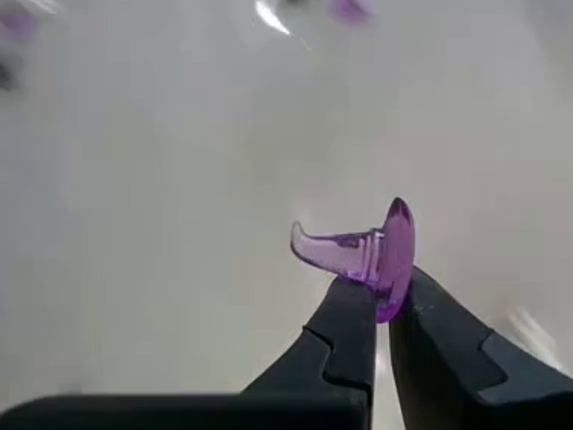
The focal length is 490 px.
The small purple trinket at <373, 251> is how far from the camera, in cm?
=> The camera is 9.1cm from the small purple trinket at <373, 251>.
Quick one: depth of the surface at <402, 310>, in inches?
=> It's about 3.5in away.
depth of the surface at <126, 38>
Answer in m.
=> Estimated at 0.334m.
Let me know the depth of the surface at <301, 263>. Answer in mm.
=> It's roughly 281mm from the lens.
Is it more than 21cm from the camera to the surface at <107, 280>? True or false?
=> True
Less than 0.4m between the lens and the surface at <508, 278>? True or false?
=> True
